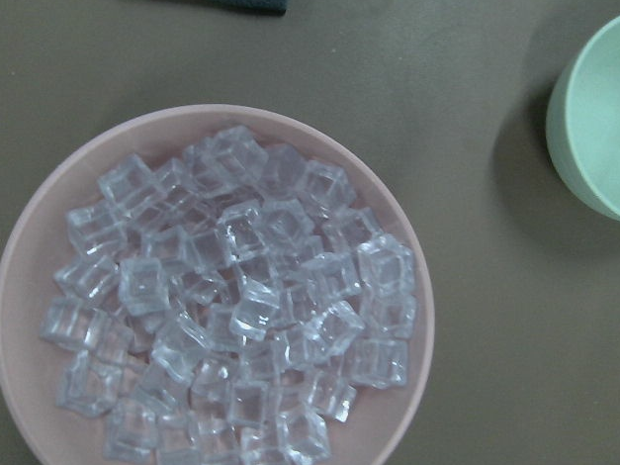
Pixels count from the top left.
Seen from the camera, the spot at pixel (56,349) lies at a depth of 23 centimeters.
Between the spot at pixel (121,23) and the spot at pixel (15,408), the one that comes first in depth is the spot at pixel (15,408).
The distance between the lens and the spot at pixel (58,440) is 22 centimeters.
Relative to the camera, the spot at pixel (209,419) sits at a depth of 25 centimeters.
By my estimate, the spot at pixel (248,415) is 25 centimeters from the camera.
The depth of the spot at pixel (279,381) is 26 centimeters.
